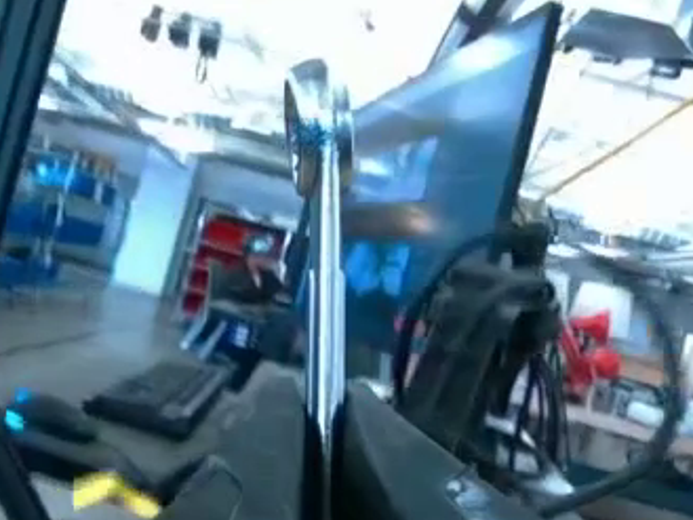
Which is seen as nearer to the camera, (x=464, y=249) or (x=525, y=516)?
(x=525, y=516)

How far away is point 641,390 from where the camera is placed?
2610 millimetres

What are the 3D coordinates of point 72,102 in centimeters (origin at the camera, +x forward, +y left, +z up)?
(458.1, 191.0, 110.5)

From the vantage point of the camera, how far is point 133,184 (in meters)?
4.702

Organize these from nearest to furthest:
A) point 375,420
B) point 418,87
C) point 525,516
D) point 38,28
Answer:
point 525,516 < point 375,420 < point 38,28 < point 418,87

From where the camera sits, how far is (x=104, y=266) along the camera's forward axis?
4727mm

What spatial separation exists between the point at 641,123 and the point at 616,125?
13.8 centimetres

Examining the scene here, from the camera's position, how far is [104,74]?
456.8 centimetres

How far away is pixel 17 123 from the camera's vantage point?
1.458 feet

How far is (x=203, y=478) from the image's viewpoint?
0.229 ft

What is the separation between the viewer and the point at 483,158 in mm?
811

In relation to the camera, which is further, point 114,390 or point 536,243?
point 114,390

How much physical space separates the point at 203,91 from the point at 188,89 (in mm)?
103

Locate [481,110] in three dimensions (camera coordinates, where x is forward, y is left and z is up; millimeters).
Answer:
(849, -155, 176)

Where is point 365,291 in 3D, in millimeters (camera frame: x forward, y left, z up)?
(1023, -24, -48)

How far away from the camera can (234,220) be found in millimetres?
4705

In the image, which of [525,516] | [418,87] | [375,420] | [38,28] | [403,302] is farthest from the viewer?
[418,87]

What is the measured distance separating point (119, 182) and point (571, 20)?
3.017 metres

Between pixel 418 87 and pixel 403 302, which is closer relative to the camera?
pixel 403 302

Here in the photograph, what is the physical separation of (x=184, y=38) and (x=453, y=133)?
13.458ft

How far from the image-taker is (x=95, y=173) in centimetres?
466.2

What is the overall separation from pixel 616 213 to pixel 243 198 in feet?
7.918

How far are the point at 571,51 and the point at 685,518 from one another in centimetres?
220.7
